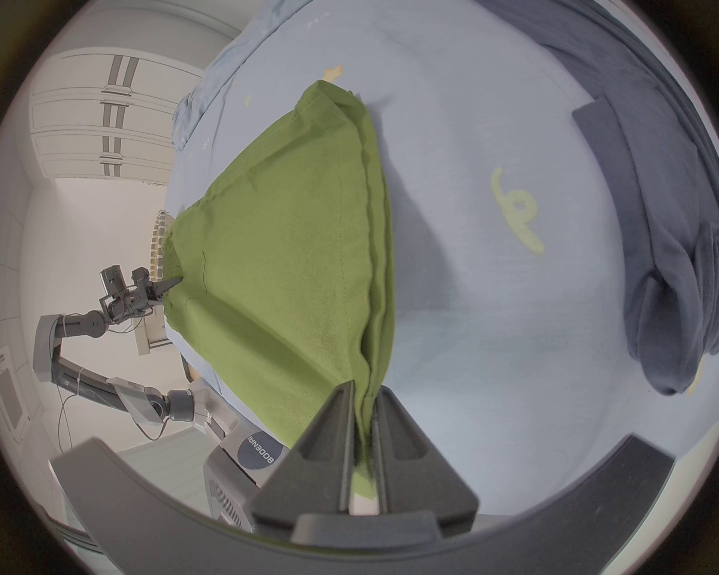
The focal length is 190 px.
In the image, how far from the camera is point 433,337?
111 mm

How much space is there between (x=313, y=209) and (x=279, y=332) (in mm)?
110

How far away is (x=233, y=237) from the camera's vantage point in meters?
0.209

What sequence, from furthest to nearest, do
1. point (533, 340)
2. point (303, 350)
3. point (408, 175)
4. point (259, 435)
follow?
point (259, 435)
point (303, 350)
point (408, 175)
point (533, 340)

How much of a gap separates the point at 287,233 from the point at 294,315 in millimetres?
70

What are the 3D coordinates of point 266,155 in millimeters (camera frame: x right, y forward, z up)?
(-95, 164, 136)

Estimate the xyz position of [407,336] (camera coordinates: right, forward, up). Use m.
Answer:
(0.031, 0.120, -0.031)

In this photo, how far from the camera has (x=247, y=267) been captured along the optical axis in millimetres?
191

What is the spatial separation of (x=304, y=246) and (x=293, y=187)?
56 mm

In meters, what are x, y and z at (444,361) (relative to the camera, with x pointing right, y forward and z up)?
(0.052, 0.108, -0.044)

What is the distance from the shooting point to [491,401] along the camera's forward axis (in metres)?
0.092

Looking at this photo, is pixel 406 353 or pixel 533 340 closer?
pixel 533 340

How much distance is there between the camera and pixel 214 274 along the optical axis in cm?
24.3

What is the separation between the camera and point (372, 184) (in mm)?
118

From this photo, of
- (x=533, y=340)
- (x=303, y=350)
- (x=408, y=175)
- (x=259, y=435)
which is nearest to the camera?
(x=533, y=340)

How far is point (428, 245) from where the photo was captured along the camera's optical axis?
0.362 feet

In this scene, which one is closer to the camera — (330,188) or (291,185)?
(330,188)

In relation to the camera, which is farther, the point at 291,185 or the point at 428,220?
the point at 291,185

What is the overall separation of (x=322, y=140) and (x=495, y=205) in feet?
0.446

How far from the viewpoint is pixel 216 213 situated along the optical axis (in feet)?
0.757

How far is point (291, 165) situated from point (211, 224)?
0.184 m

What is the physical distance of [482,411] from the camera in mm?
95

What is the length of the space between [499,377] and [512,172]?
4.61 inches
